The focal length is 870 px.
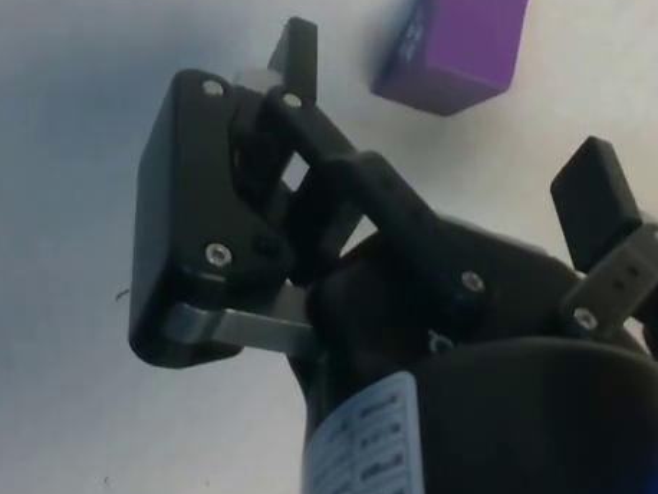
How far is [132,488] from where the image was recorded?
42.0 cm

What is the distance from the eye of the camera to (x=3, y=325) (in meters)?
0.347

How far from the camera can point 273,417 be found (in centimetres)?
39.3

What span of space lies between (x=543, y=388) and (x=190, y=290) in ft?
0.192

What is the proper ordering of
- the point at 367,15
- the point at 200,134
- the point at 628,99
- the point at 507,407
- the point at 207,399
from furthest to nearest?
1. the point at 207,399
2. the point at 628,99
3. the point at 367,15
4. the point at 200,134
5. the point at 507,407

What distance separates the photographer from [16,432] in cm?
38.9

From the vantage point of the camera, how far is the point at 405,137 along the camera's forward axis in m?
0.302

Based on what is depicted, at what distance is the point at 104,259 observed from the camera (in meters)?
0.328

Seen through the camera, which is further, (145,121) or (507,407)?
(145,121)

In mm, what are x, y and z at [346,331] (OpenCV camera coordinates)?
(3, 13, 138)

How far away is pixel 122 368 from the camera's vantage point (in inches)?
14.44

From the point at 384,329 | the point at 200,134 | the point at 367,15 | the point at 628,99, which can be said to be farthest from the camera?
the point at 628,99

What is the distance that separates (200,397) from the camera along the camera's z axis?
15.02 inches

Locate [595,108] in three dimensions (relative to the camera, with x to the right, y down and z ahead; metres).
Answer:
(0.091, -0.047, 0.300)

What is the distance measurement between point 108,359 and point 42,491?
9.8 cm

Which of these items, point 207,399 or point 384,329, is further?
point 207,399

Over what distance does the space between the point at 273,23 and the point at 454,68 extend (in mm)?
60

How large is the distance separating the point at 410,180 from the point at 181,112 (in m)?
0.153

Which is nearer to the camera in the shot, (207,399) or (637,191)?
(637,191)

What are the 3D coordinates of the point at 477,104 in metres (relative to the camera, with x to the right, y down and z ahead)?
(0.047, -0.045, 0.275)

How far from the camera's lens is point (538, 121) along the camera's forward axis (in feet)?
0.989

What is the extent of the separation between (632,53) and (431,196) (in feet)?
0.270

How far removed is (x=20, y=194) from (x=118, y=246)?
39mm
